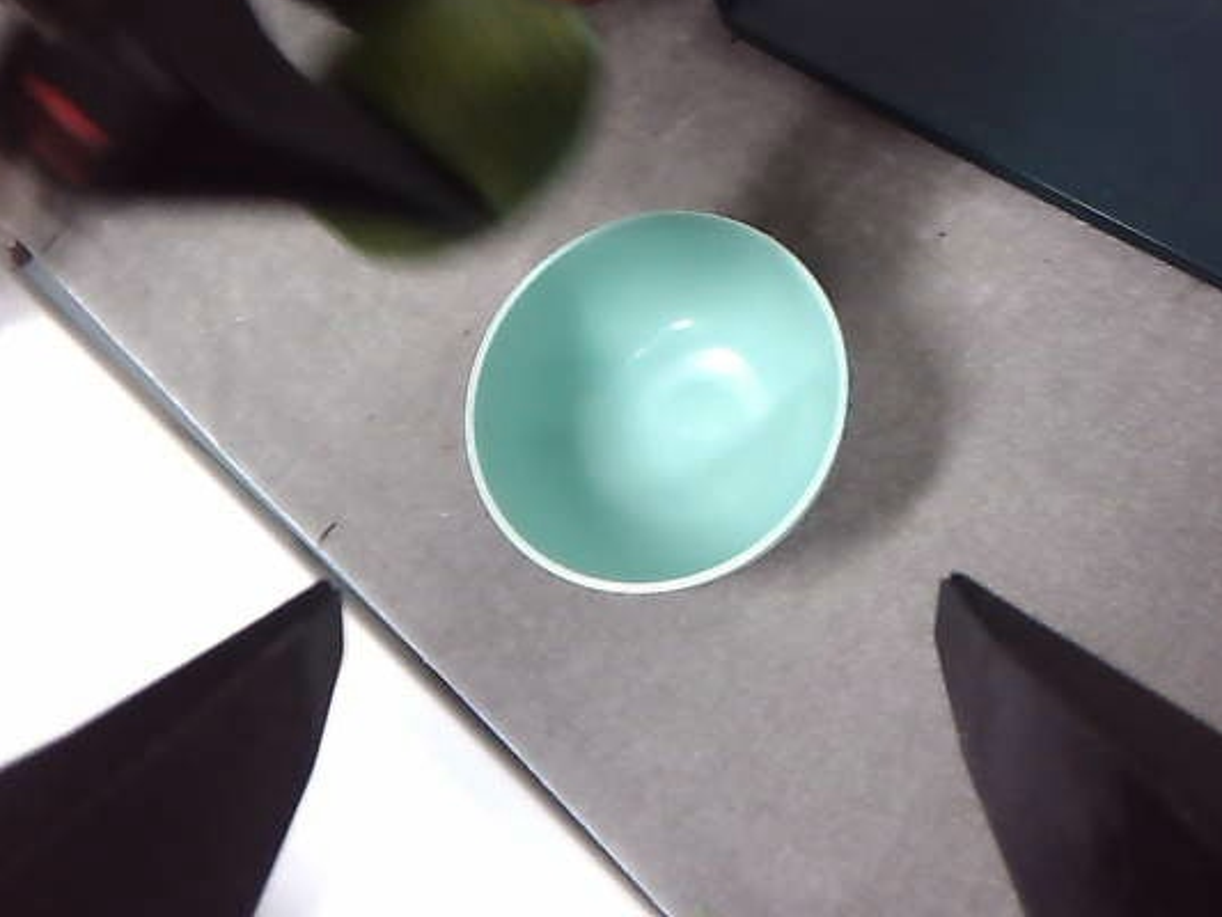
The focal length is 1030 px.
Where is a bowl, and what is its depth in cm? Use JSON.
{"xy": [656, 397], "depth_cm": 36.4}
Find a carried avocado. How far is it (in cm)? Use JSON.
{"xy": [461, 106], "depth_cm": 19.2}
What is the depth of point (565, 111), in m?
0.202
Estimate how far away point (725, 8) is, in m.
0.408
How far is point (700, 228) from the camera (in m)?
0.327
